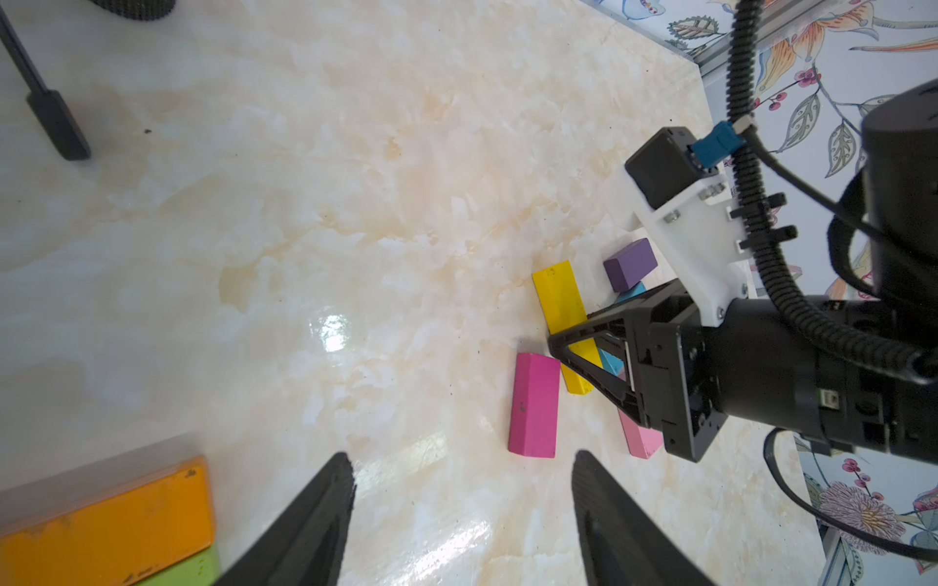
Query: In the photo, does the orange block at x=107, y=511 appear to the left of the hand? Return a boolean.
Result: true
